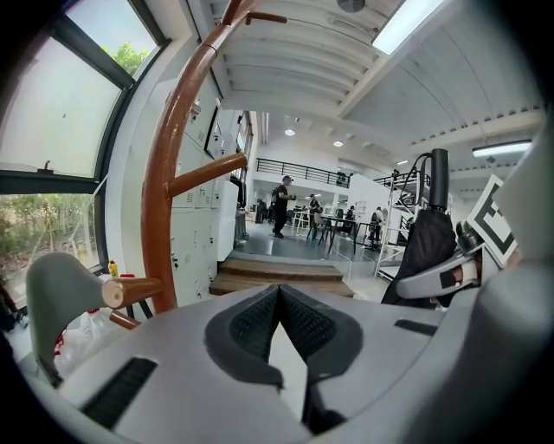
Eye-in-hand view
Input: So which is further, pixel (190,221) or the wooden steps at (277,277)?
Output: wooden steps at (277,277)
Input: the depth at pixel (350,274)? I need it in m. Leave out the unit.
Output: 2.127
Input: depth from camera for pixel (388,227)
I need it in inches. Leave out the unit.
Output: 85.2
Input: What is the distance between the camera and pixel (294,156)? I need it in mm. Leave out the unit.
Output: 5636
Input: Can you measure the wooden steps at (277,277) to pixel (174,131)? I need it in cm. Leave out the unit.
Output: 178.4
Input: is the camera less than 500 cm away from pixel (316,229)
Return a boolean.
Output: True
